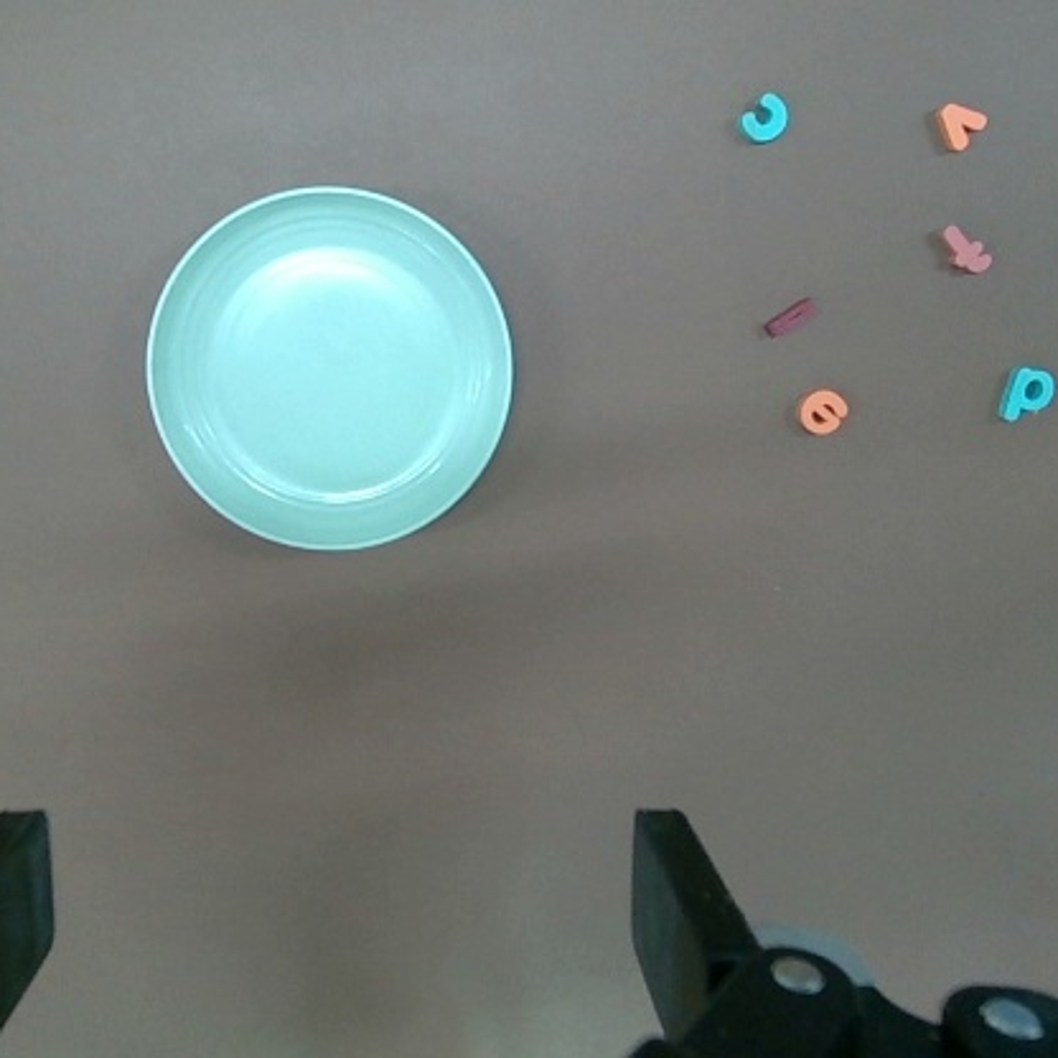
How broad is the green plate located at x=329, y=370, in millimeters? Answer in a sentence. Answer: The real width of the green plate located at x=329, y=370 is roughly 197mm.
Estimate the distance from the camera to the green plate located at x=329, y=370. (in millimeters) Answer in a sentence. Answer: The camera is separated from the green plate located at x=329, y=370 by 552mm.
